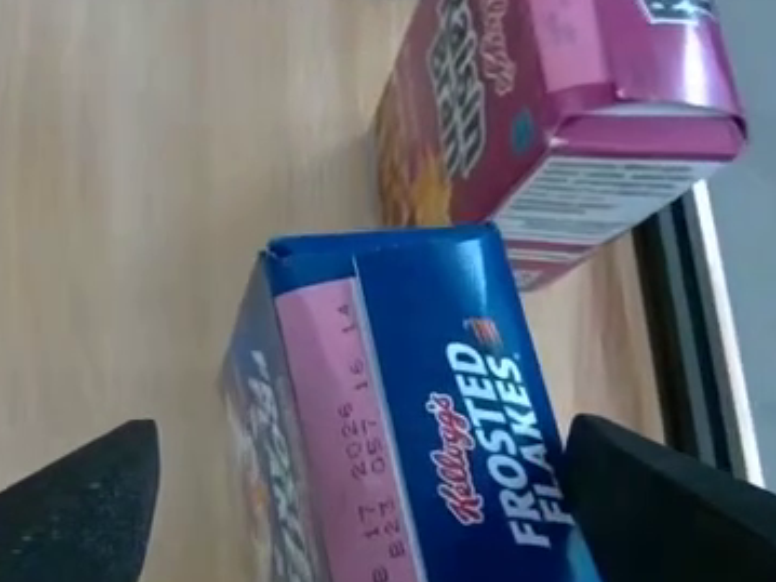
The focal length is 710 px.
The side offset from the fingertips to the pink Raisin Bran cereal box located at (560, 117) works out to 33 millimeters right.
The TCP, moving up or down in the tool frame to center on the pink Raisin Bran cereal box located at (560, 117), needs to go 48 millimeters up.
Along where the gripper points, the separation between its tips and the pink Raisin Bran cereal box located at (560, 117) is 34 millimeters.
